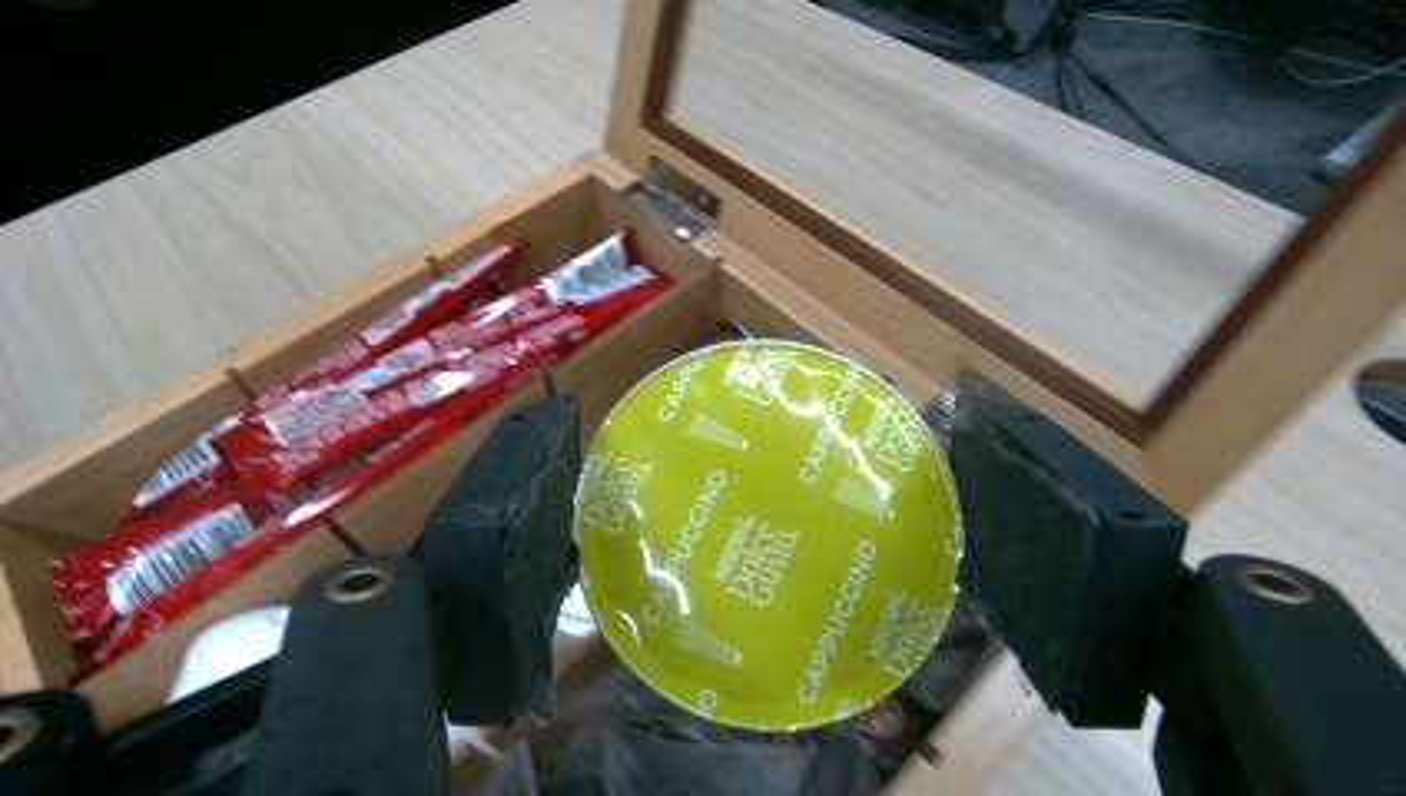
**What does the yellow-green lid near (767,519) measure across? Give it in m. Format: JSON**
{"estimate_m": 0.045}

